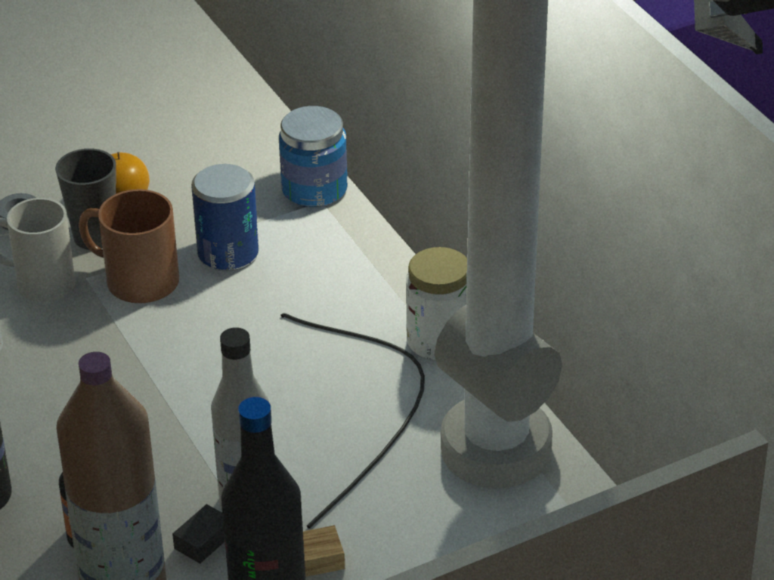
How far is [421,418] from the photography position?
2.52m

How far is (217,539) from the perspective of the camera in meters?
2.37

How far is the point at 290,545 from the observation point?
217.9 centimetres

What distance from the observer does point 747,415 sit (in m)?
2.63

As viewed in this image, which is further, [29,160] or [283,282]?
[29,160]

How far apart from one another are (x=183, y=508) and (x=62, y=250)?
39.7 cm

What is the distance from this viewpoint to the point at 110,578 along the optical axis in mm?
2263

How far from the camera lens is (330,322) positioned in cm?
265.1

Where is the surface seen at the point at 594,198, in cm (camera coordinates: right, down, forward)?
(25.5, -11.2, 280.7)

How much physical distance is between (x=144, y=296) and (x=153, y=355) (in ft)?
0.31

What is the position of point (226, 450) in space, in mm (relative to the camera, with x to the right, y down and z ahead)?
(-165, 165, 2347)

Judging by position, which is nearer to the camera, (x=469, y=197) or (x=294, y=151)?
(x=469, y=197)

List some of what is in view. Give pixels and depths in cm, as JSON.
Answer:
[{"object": "jar", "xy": [433, 295], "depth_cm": 253.4}, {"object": "mug", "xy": [136, 245], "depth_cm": 262.7}]

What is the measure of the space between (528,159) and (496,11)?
174mm

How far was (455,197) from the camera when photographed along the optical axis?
10.469 ft

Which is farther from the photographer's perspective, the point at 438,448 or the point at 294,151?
the point at 294,151

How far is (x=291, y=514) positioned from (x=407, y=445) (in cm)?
35.7

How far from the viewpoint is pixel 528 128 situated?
2.17 m
